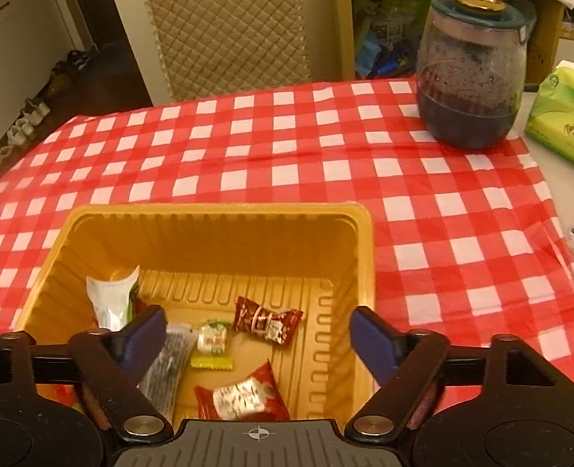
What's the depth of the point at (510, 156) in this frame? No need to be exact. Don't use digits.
Three hundred ninety-six millimetres.
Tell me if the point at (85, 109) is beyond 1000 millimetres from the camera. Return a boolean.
True
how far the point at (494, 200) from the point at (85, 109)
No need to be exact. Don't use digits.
Two thousand four hundred sixteen millimetres.
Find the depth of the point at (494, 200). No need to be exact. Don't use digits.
Three hundred fifty-eight millimetres.
